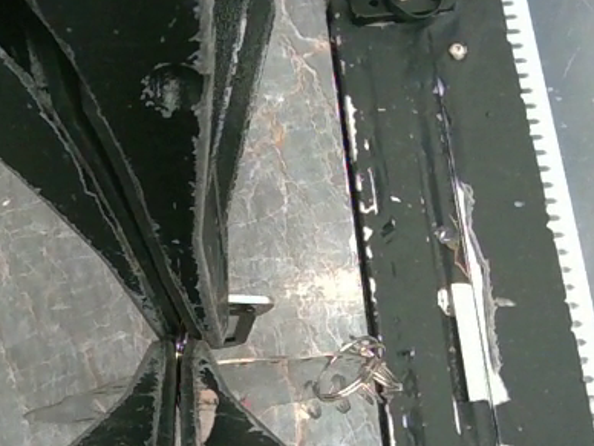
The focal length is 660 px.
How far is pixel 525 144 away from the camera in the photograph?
1.472ft

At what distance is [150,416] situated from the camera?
96 millimetres

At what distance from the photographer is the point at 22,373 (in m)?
0.382

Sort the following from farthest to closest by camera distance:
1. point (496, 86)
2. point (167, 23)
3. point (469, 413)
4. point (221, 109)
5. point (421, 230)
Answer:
1. point (496, 86)
2. point (421, 230)
3. point (469, 413)
4. point (221, 109)
5. point (167, 23)

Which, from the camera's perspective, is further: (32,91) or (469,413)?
(469,413)

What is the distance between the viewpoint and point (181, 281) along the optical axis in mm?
125

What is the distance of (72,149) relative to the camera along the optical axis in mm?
97

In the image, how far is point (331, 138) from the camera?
1.460 ft

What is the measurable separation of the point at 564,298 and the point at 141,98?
0.379 metres

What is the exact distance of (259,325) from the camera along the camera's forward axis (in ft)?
1.321

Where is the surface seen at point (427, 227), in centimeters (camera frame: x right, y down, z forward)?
(7.8, 0.4, 43.0)

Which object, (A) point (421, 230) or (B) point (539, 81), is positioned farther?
(B) point (539, 81)

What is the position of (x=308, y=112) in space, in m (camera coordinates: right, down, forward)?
(0.005, -0.072, 0.450)

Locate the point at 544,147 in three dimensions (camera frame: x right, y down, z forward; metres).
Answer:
(0.151, -0.046, 0.449)

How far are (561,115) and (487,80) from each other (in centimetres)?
5.0

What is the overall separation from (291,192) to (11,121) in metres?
0.343

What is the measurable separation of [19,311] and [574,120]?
0.372 m

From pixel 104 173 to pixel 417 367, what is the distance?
32.9 centimetres

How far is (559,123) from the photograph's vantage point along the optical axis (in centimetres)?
45.5

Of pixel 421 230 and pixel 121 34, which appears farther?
pixel 421 230

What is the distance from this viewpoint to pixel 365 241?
0.425 metres

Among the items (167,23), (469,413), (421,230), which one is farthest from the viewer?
(421,230)

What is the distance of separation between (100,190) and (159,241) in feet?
0.049
